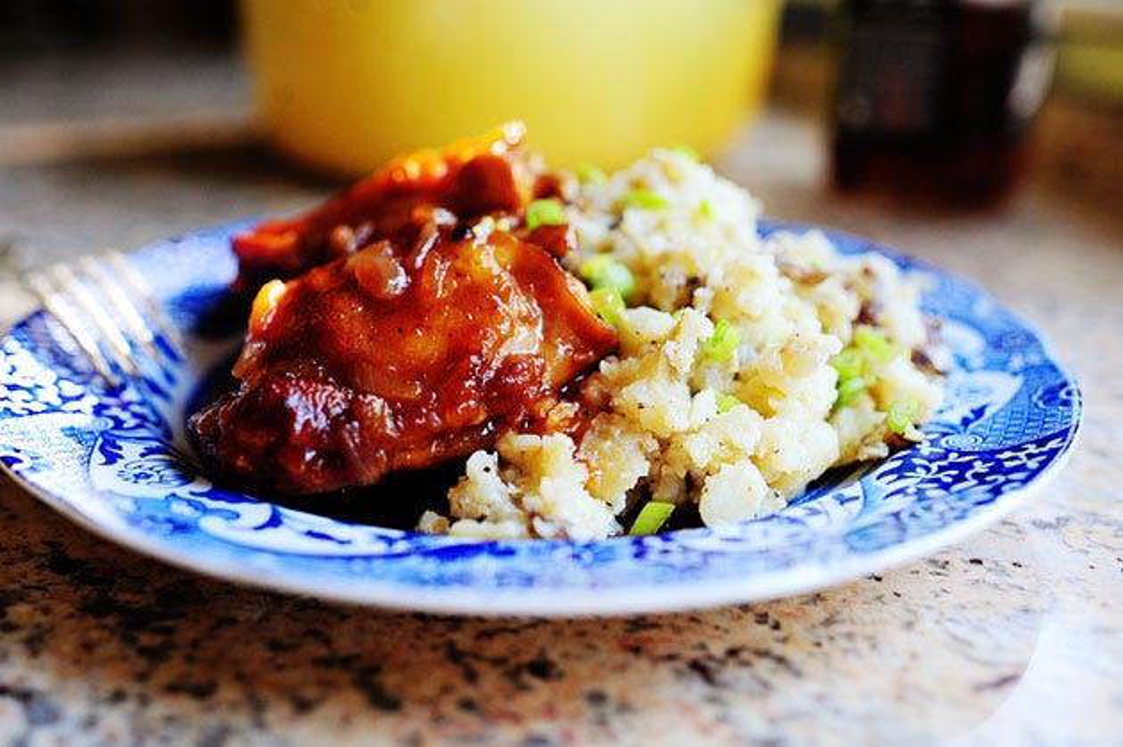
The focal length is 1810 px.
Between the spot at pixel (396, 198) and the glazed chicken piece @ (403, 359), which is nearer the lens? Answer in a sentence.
The glazed chicken piece @ (403, 359) is closest.
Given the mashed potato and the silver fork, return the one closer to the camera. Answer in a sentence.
The closer one is the mashed potato.
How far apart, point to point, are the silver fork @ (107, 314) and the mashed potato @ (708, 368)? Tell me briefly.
Just about 17.3 cm.
